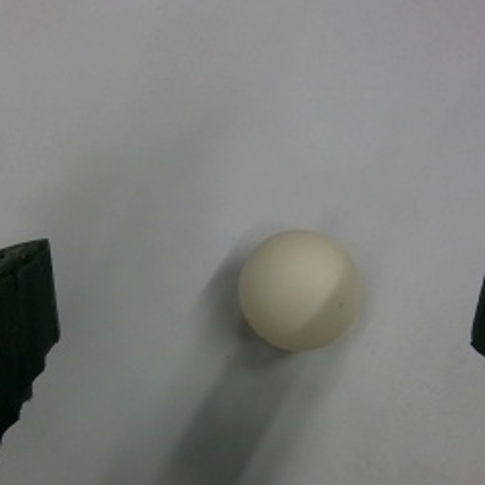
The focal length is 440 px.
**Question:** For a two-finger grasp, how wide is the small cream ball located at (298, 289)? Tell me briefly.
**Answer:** Approximately 3.9 centimeters.

